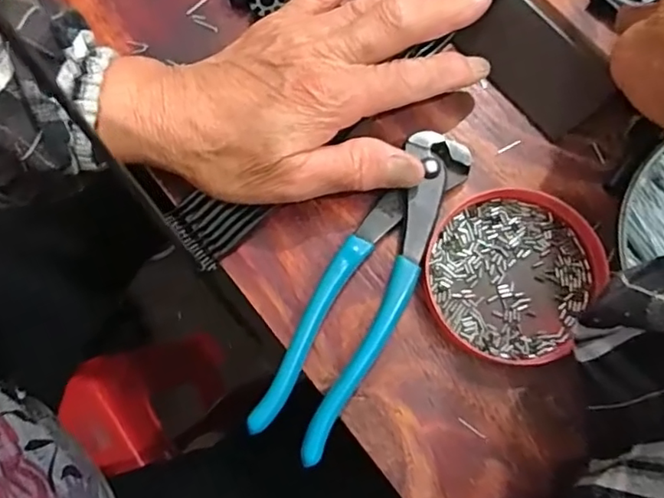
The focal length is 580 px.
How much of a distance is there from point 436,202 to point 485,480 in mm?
129

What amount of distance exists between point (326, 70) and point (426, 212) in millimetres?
81

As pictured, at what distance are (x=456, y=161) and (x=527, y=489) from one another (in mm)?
154

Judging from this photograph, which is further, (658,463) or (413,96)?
(413,96)

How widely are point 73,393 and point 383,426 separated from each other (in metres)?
0.38

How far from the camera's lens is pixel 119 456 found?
0.53 metres

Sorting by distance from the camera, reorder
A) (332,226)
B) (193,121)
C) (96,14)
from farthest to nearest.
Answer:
(96,14) → (332,226) → (193,121)

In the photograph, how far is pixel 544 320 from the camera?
0.899ft

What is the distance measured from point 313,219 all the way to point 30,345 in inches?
15.47

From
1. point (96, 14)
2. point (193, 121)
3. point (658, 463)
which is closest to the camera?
point (658, 463)

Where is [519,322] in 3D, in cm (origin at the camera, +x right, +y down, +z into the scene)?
(8.8, 3.4, 27.3)

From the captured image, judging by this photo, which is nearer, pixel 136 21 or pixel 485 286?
pixel 485 286

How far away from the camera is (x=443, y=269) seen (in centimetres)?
27.9

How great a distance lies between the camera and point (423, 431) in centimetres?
26.7

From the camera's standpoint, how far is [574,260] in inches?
10.98

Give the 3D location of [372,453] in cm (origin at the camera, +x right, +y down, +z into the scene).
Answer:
(1.9, 9.4, 26.4)

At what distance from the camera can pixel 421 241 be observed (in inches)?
10.72

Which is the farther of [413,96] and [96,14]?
[96,14]

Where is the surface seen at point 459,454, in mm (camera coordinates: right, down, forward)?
(58, 94, 265)

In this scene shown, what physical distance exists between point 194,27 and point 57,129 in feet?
0.37

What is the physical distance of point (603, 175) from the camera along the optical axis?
0.955ft

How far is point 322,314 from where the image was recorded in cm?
27.3

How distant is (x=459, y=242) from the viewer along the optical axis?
282 mm
